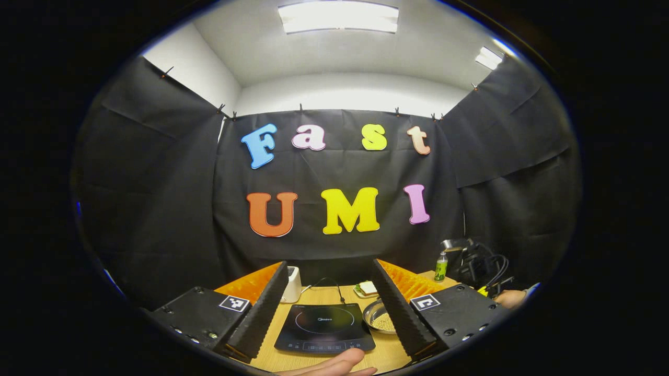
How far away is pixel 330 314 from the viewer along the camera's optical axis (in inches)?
16.70

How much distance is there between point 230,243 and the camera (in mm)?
832

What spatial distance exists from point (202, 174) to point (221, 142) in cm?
33.7

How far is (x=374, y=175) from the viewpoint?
3.379 feet

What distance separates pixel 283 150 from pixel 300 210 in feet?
1.503

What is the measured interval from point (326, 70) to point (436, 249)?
2798mm

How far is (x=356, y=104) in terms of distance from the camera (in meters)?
1.694

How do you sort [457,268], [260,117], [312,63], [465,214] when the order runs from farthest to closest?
[312,63] → [260,117] → [465,214] → [457,268]

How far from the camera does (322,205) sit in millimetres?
955

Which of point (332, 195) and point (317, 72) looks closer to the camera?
point (332, 195)

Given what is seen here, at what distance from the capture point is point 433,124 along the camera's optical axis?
117.8cm

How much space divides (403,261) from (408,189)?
20.26 inches

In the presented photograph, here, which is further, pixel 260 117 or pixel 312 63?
pixel 312 63

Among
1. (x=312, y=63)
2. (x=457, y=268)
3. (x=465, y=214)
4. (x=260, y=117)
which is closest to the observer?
(x=457, y=268)

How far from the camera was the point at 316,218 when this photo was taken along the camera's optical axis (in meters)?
0.932

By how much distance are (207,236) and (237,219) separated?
232 millimetres

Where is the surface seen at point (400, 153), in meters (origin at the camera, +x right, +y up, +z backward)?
(0.474, 0.292, -1.082)

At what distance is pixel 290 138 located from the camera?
1.056 meters

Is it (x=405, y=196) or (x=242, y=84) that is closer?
(x=405, y=196)

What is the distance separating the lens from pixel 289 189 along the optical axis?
96.4 cm

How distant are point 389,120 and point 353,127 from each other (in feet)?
1.044

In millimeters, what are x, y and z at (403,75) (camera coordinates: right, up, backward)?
(1134, 2087, -1894)

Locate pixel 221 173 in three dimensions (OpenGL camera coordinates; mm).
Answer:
(-729, 124, -910)
